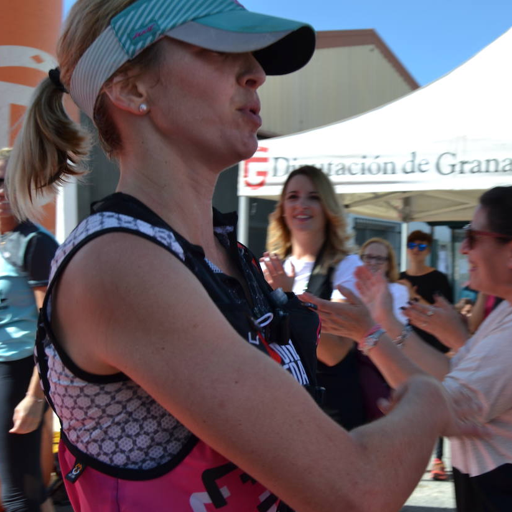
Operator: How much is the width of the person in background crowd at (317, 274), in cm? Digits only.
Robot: 36.7
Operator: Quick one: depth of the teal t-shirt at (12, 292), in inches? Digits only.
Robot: 140.2
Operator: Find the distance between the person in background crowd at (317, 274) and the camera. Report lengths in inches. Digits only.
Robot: 139.5
